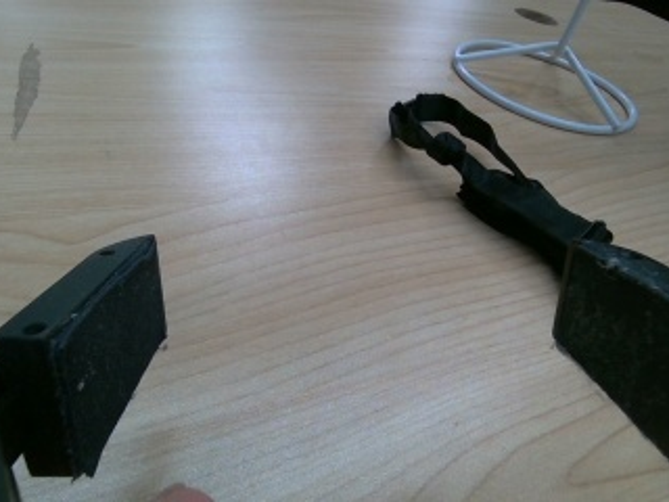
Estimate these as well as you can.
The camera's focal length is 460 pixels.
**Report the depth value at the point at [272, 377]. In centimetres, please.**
approximately 13.0 cm

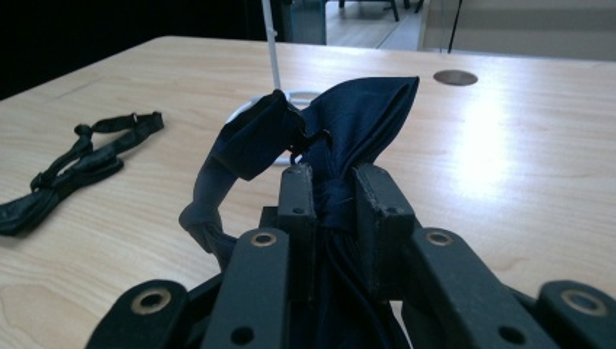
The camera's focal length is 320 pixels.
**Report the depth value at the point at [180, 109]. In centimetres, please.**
approximately 36.0 cm

